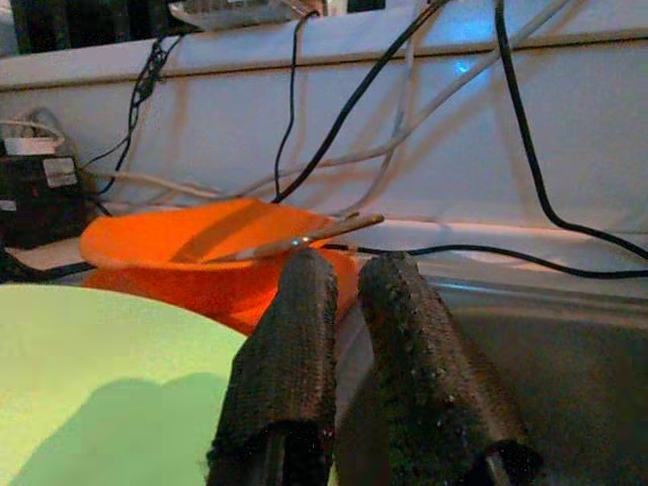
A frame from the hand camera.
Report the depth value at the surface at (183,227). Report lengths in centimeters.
36.8 centimeters

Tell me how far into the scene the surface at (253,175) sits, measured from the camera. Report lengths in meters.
0.451 meters

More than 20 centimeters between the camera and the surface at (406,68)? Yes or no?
yes

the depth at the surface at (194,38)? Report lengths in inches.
17.0 inches

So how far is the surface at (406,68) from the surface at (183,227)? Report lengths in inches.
9.6 inches

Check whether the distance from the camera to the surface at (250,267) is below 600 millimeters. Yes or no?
yes

